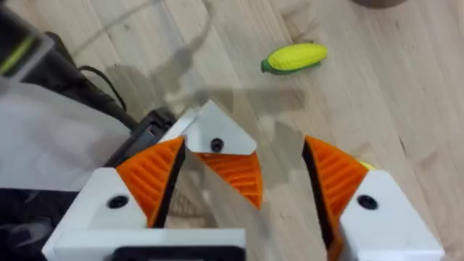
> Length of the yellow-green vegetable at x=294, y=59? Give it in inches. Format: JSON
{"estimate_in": 3.6}
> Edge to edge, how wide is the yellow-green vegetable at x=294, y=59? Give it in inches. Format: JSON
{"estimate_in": 1.4}
